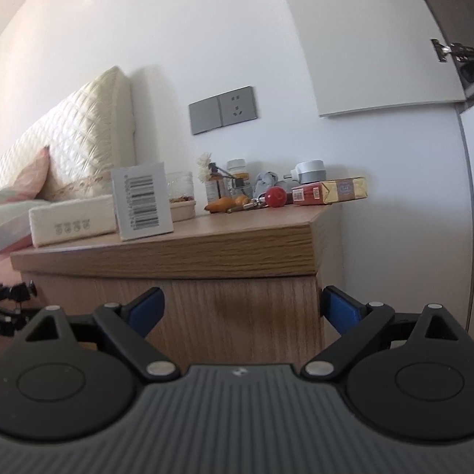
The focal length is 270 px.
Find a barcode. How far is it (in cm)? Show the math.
Location: (140, 193)
Endpoints: (138, 176), (145, 228)
Apparent span = √((145 - 138)² + (228 - 176)²) = 52 px
Real span ≈ 3.7 cm
Depth = focal length × real span / apparent span = 270 × 3.7 / 52 = 19.2 cm
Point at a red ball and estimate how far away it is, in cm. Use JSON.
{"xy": [276, 196], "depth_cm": 37.0}
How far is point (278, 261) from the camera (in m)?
0.131
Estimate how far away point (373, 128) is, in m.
0.503
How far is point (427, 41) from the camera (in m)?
0.388
